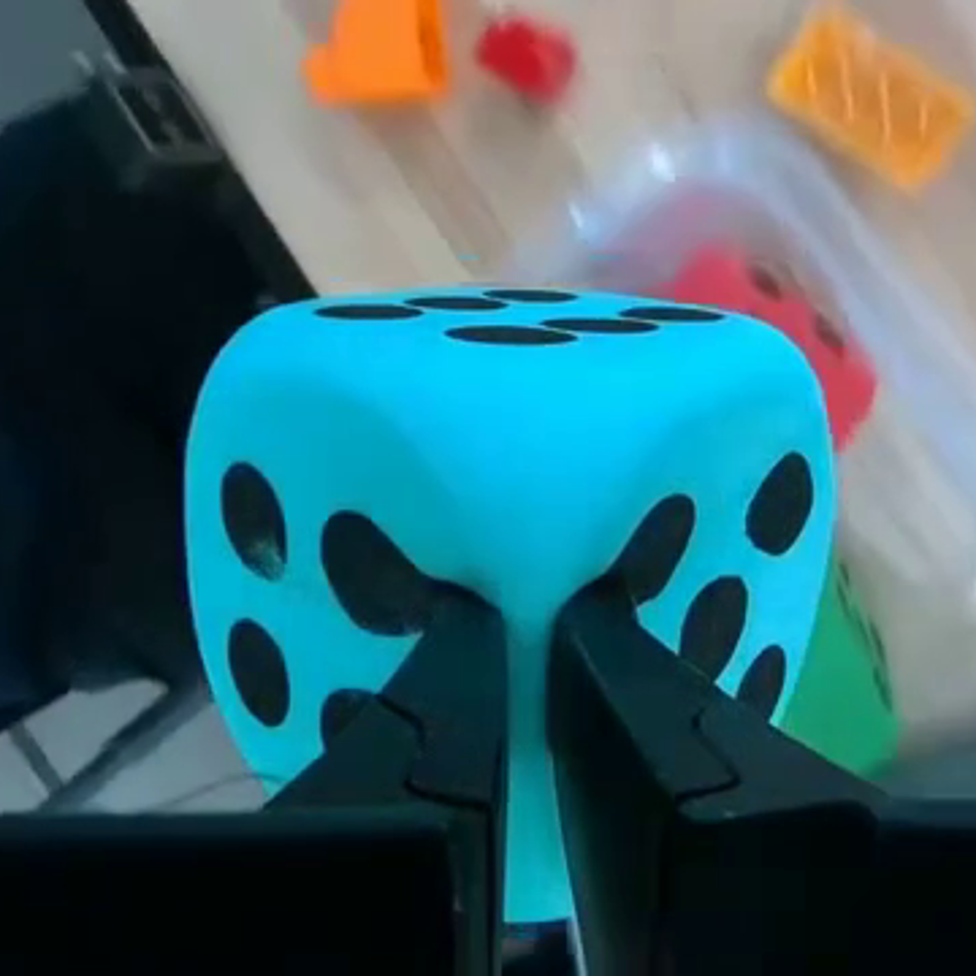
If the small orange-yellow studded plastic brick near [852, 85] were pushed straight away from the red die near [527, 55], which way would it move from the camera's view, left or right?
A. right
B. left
A. right
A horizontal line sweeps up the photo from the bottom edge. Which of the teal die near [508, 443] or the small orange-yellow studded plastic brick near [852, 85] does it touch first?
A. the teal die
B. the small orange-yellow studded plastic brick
A. the teal die
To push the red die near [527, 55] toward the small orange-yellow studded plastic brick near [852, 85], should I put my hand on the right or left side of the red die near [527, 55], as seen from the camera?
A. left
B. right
A. left
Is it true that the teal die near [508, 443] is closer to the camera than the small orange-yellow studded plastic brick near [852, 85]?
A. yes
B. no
A. yes
